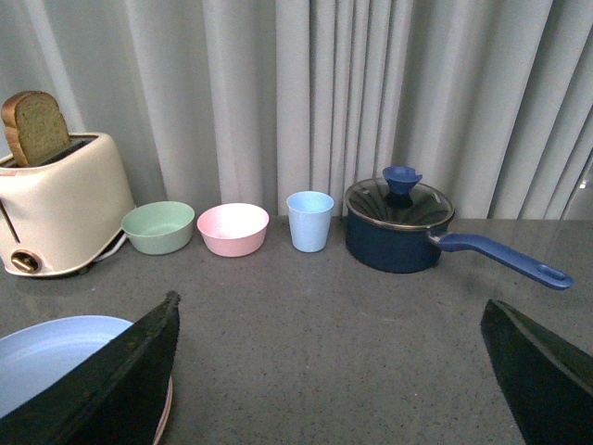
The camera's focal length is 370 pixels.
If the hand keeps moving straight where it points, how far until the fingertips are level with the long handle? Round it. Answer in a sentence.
That'd be 29 centimetres.

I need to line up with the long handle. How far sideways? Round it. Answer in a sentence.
That's 24 centimetres right.

